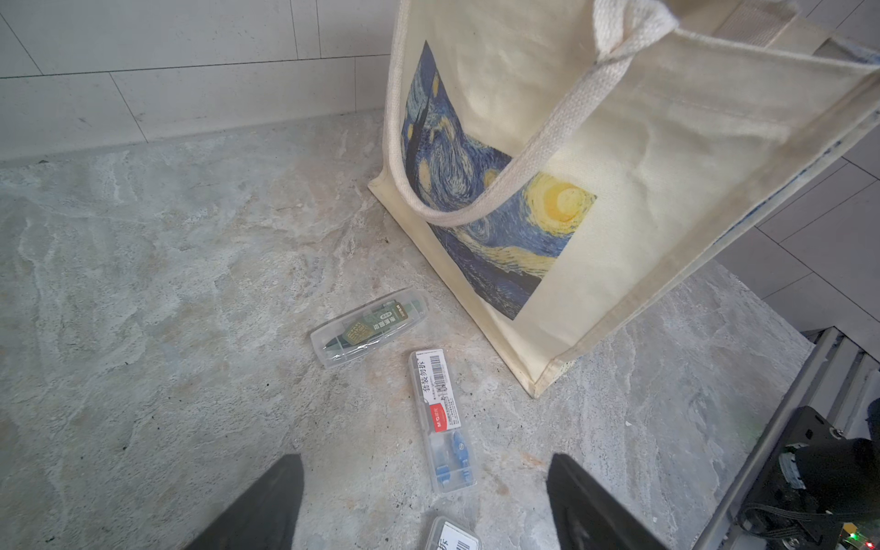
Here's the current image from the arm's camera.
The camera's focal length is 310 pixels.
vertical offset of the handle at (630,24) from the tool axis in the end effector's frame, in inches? Up by 4.8 in.
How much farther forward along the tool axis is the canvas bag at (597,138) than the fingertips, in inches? 5.2 in.
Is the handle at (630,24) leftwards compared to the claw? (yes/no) No.
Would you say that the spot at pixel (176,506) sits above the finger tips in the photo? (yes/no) No.
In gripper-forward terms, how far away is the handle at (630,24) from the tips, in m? 0.096 m.
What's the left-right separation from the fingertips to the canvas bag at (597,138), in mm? Right by 98 mm.
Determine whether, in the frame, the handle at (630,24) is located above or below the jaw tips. Above.
